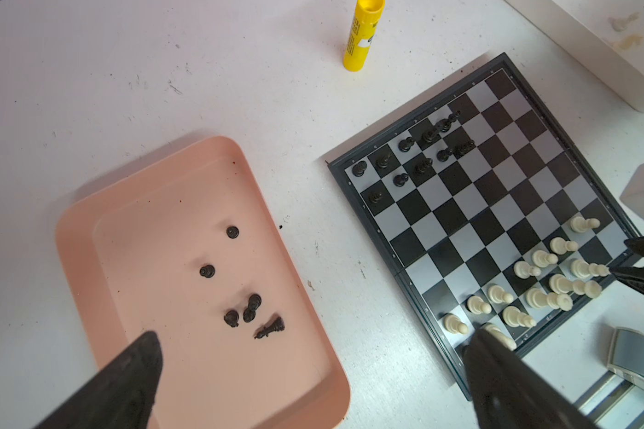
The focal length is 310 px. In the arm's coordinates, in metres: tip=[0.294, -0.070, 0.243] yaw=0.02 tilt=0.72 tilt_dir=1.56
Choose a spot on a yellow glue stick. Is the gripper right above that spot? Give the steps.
Yellow glue stick: at (371, 1)
Spot straight below the gripper: (302, 291)
Offset right in the picture ~ 0.064 m
Offset up in the picture ~ 0.248 m
Picture right, in the arm's axes = (cos(yaw), sin(yaw)) = (cos(0.02), sin(0.02)) = (1.000, 0.020)
Picture up, in the arm's axes = (-sin(yaw), cos(yaw)) = (-0.020, 1.000)
Move = offset right * picture right + offset up * picture up = 0.064 * (1.000, 0.020) + 0.248 * (-0.020, 1.000) = (0.059, 0.249) m
New position = tip + move = (0.294, -0.070) + (0.059, 0.249) = (0.353, 0.179) m
Distance to move = sqrt(0.059**2 + 0.249**2) = 0.256 m
Lined up (within 0.02 m)? 0.256 >= 0.02, so no
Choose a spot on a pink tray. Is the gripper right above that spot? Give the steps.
Pink tray: at (249, 396)
Spot straight below the gripper: (302, 291)
Offset right in the picture ~ -0.052 m
Offset up in the picture ~ -0.090 m
Picture right, in the arm's axes = (cos(yaw), sin(yaw)) = (cos(0.02), sin(0.02)) = (1.000, 0.020)
Picture up, in the arm's axes = (-sin(yaw), cos(yaw)) = (-0.020, 1.000)
Move = offset right * picture right + offset up * picture up = -0.052 * (1.000, 0.020) + (-0.090) * (-0.020, 1.000) = (-0.050, -0.091) m
New position = tip + move = (0.294, -0.070) + (-0.050, -0.091) = (0.244, -0.161) m
Distance to move = sqrt((-0.050)**2 + (-0.091)**2) = 0.104 m
Lined up (within 0.02 m)? 0.104 >= 0.02, so no
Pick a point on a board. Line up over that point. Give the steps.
Board: at (472, 214)
Spot straight below the gripper: (302, 291)
Offset right in the picture ~ 0.177 m
Offset up in the picture ~ 0.071 m
Picture right, in the arm's axes = (cos(yaw), sin(yaw)) = (cos(0.02), sin(0.02)) = (1.000, 0.020)
Picture up, in the arm's axes = (-sin(yaw), cos(yaw)) = (-0.020, 1.000)
Move = offset right * picture right + offset up * picture up = 0.177 * (1.000, 0.020) + 0.071 * (-0.020, 1.000) = (0.176, 0.075) m
New position = tip + move = (0.294, -0.070) + (0.176, 0.075) = (0.470, 0.005) m
Distance to move = sqrt(0.176**2 + 0.075**2) = 0.191 m
Already lined up (within 0.02 m)? 0.191 >= 0.02, so no
